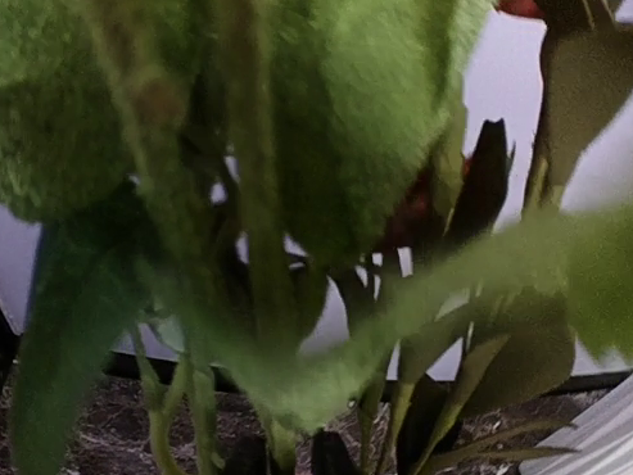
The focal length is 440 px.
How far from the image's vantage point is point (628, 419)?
0.274 metres

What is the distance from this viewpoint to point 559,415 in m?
0.459

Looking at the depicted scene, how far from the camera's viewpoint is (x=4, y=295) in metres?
0.360

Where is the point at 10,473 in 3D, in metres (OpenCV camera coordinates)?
(-0.268, 0.218, 0.289)

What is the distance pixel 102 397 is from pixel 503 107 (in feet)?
1.368

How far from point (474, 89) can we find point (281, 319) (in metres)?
0.223

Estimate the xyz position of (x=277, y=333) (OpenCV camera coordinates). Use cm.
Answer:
(-0.6, 1.4, 6.4)

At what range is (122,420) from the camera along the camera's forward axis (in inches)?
14.23

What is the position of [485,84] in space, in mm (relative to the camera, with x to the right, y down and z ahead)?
(101, -89, 236)

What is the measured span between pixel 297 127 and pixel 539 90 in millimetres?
244

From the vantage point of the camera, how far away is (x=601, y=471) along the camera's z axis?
29.4cm

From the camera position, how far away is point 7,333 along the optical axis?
1.282 feet

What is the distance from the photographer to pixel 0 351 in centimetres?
38.9

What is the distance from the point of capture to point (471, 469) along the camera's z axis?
395mm

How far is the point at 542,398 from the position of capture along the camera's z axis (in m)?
0.473

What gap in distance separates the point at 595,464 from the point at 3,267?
0.560 meters
